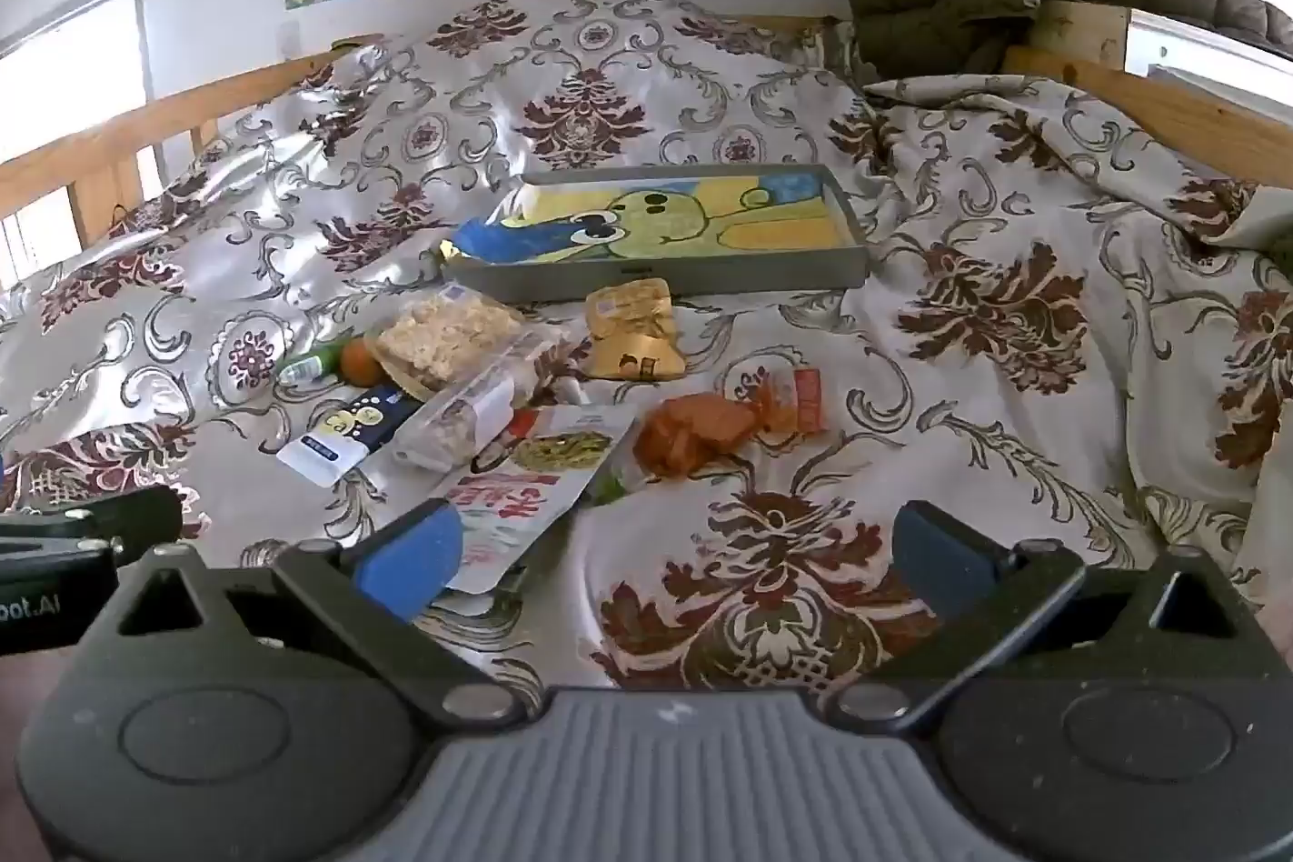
> If a detector's box slid from the gold packet seen at (x=631, y=329) onto the dark blue-and-white pouch seen at (x=349, y=429) by mistake, did it slide left or right?
left
> If a crop mistakenly cut the green tube seen at (x=310, y=365) out of the photo, which half was kept, right or left?
right
> Pulling the rice-cracker pack seen at (x=441, y=338) to centre it in the picture: is the trailing edge its left or right side?
left
